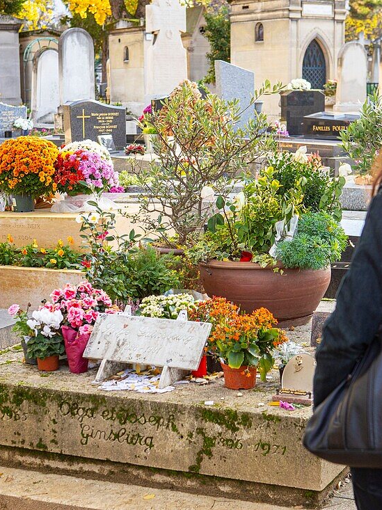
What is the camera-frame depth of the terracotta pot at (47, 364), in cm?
421.9
